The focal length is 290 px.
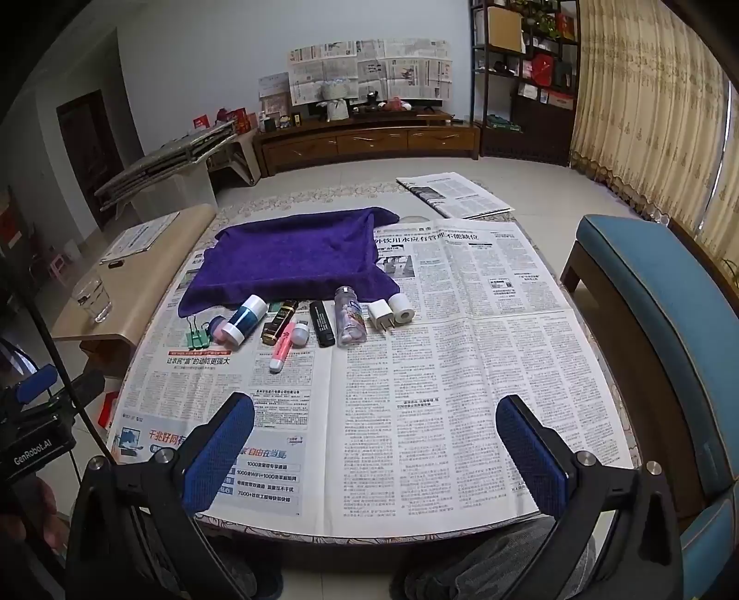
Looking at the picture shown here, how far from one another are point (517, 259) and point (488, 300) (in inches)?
5.40

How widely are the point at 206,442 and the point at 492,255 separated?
0.514 metres

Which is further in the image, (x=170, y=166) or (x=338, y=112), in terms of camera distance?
(x=338, y=112)

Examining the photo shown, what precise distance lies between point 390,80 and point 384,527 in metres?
2.494

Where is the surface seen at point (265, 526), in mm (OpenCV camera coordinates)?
(-115, 222, 222)

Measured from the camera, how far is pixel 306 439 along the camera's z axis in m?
0.291

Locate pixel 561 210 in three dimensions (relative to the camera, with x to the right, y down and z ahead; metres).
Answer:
(1.212, -0.680, 1.471)

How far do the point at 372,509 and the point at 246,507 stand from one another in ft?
0.454

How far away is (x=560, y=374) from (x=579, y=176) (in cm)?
275.2

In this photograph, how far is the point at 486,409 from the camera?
0.298 metres

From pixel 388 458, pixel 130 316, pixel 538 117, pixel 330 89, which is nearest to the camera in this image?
pixel 388 458

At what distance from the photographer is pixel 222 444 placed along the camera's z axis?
77 mm

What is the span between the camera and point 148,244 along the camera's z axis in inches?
22.17

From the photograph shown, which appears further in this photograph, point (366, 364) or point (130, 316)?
point (130, 316)

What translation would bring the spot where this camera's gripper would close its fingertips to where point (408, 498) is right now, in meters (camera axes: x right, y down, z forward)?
(0.033, 0.147, 0.112)

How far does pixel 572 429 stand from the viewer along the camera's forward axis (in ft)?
0.861

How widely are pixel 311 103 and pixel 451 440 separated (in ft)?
7.981

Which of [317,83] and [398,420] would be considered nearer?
[398,420]

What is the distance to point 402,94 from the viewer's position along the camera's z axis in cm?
174.3

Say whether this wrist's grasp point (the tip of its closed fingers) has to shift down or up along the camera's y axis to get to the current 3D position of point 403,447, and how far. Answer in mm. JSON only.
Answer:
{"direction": "down", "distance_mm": 105}

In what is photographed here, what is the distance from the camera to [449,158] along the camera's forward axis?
205.3cm

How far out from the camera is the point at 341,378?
342mm

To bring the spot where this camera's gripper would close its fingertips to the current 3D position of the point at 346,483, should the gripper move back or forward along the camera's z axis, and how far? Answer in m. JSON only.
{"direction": "forward", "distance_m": 0.128}

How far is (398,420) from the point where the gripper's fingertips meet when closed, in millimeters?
192

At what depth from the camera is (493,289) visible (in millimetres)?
427

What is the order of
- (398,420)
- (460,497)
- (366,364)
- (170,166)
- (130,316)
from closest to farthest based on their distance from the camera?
(460,497)
(398,420)
(366,364)
(130,316)
(170,166)

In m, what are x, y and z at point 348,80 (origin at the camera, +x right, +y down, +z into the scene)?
(-0.205, -1.826, 1.649)
